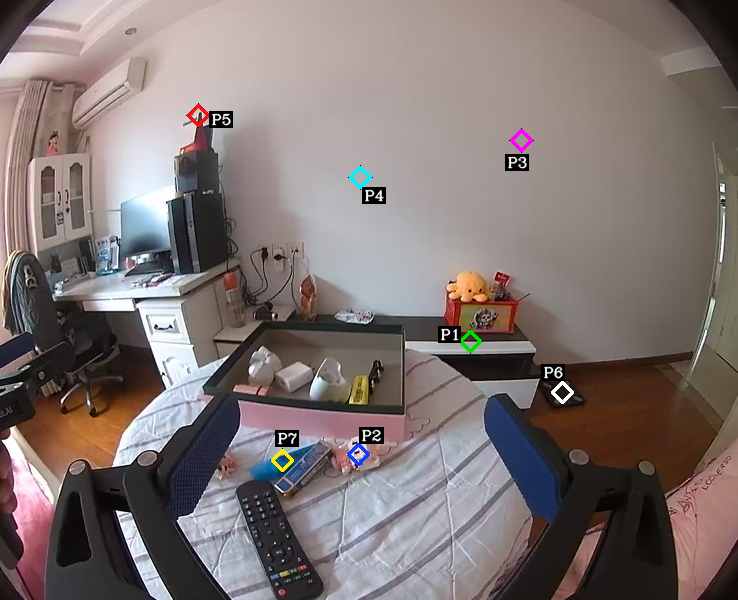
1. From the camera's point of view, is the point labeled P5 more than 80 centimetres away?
Yes.
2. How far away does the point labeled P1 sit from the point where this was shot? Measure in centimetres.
Somewhere near 124.9 centimetres.
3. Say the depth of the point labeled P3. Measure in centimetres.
The camera is 121.6 centimetres from the point labeled P3.
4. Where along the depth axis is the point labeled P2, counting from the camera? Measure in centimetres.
I'd estimate 29.8 centimetres.
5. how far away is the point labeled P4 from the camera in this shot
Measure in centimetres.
Maybe 135.0 centimetres.
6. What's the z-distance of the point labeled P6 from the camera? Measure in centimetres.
Roughly 139.6 centimetres.
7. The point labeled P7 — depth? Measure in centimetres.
29.6 centimetres.
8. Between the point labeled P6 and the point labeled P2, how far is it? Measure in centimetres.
Close to 163.9 centimetres.
